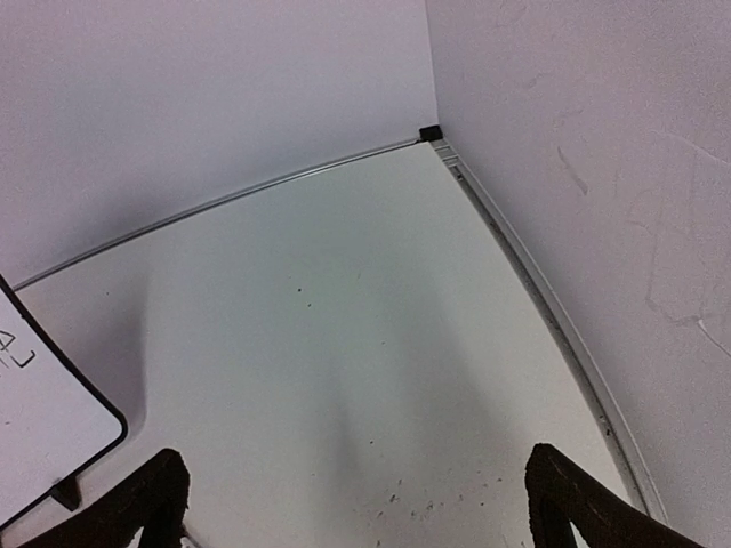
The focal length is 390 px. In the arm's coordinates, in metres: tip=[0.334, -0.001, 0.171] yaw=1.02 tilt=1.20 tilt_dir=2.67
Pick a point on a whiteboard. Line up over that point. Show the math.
Whiteboard: pixel (59, 425)
Spot straight below the gripper: (415, 527)
Error right in the image ~ -0.274 m
Error up in the image ~ 0.047 m
Image right, in the arm's axes = (cos(yaw), sin(yaw)) = (cos(1.02), sin(1.02)) = (0.523, 0.852)
Image up, in the arm's axes = (-sin(yaw), cos(yaw)) = (-0.852, 0.523)
Move = error right * image right + error up * image up = -0.274 * (0.523, 0.852) + 0.047 * (-0.852, 0.523) = (-0.183, -0.209) m
Target = tip + move = (0.334, -0.001) + (-0.183, -0.209) = (0.151, -0.210) m
Distance to move = sqrt((-0.183)**2 + (-0.209)**2) = 0.278 m
Lined up to begin with (within 0.02 m)? 0.278 >= 0.02, so no
